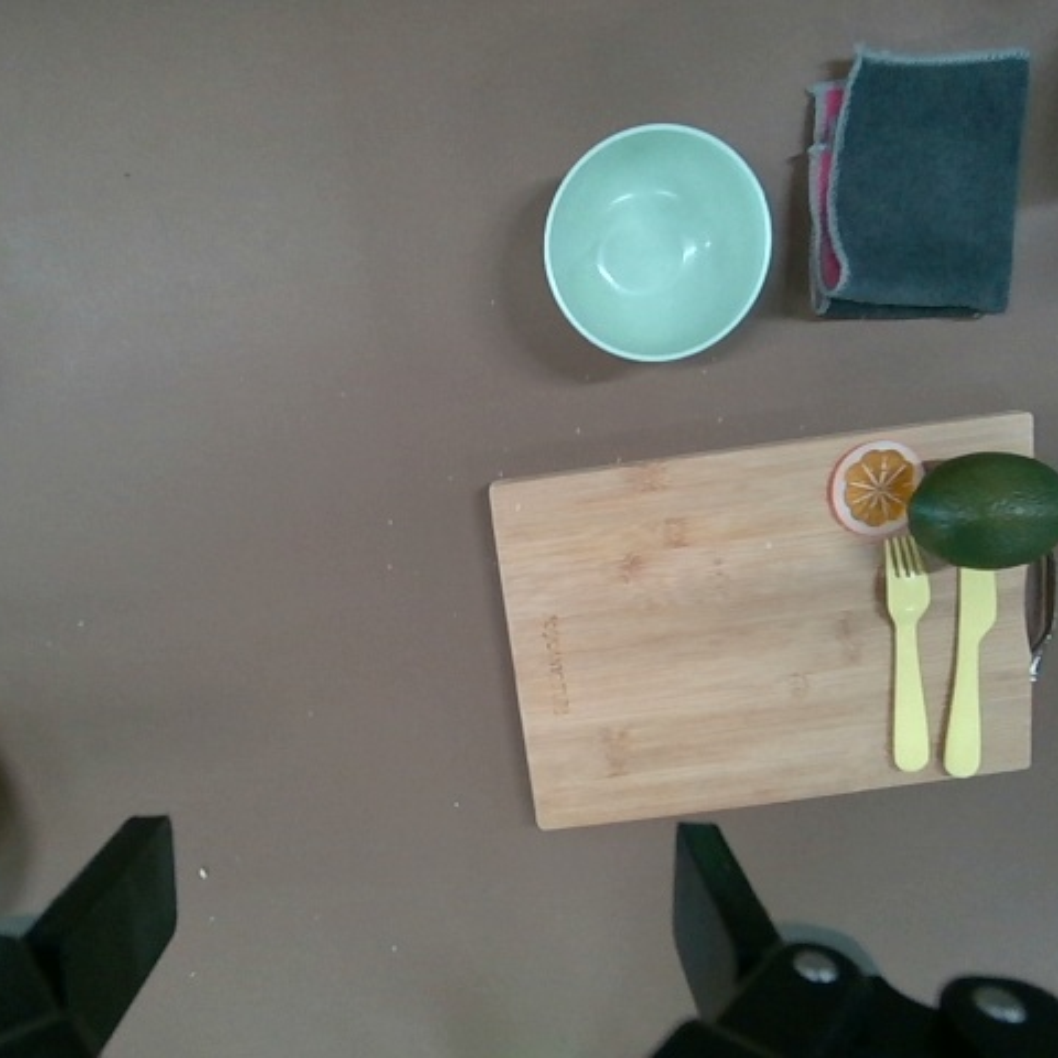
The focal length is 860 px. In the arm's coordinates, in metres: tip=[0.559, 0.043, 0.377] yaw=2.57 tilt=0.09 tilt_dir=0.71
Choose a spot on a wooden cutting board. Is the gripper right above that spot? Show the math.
Wooden cutting board: at (699, 629)
Spot straight below the gripper: (480, 506)
Gap right in the picture ≈ 0.138 m
Gap up in the picture ≈ -0.078 m
Picture right, in the arm's axes = (cos(yaw), sin(yaw)) = (cos(2.57), sin(2.57)) = (-0.841, 0.541)
Picture up, in the arm's axes = (-sin(yaw), cos(yaw)) = (-0.541, -0.841)
Move = gap right * picture right + gap up * picture up = 0.138 * (-0.841, 0.541) + (-0.078) * (-0.541, -0.841) = (-0.074, 0.140) m
New position = tip + move = (0.559, 0.043) + (-0.074, 0.140) = (0.485, 0.183) m
Distance to move = sqrt((-0.074)^2 + 0.140^2) = 0.158 m
Lined up (within 0.02 m)? 0.158 >= 0.02, so no
